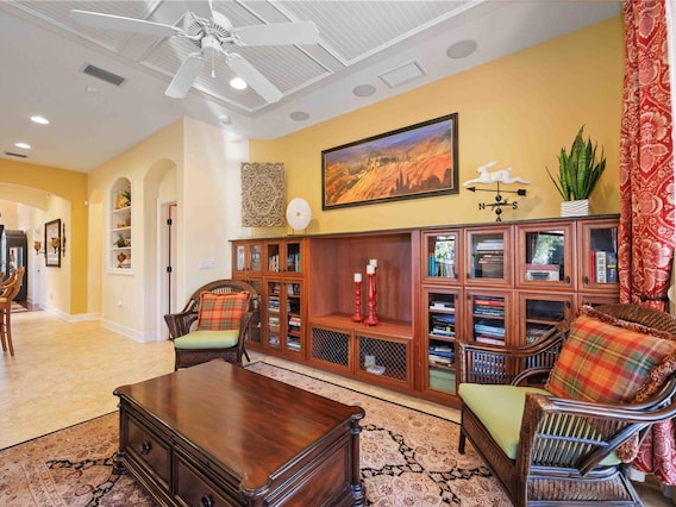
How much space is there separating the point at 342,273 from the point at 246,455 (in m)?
2.57

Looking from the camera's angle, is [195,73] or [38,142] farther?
[38,142]

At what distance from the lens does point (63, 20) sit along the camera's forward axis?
87.6 inches

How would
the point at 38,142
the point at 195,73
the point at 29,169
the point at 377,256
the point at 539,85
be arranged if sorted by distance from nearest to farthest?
the point at 195,73, the point at 539,85, the point at 377,256, the point at 38,142, the point at 29,169

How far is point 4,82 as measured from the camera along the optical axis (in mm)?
2950

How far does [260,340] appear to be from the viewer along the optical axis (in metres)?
3.86

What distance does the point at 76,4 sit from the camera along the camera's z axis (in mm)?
2083

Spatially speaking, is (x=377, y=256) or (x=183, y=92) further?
(x=377, y=256)

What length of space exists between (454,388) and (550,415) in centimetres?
135

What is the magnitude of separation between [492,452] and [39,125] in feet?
19.6

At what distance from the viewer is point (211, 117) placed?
382cm

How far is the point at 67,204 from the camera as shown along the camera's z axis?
6038 millimetres

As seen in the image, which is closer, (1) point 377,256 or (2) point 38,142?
(1) point 377,256

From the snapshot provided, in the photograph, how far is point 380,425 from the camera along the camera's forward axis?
2214mm

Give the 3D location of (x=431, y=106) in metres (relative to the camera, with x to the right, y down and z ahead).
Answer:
(0.95, -1.49, 3.08)

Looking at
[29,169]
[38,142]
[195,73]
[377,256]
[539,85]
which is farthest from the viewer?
[29,169]

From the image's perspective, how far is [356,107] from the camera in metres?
3.58

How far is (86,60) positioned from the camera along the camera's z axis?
2648 millimetres

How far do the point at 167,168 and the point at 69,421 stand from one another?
11.4ft

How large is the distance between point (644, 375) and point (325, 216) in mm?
3146

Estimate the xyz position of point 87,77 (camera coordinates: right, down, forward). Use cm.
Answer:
(-248, -173, 292)

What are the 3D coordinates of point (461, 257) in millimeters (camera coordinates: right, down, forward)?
(973, 32, 2408)

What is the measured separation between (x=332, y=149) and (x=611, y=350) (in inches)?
127
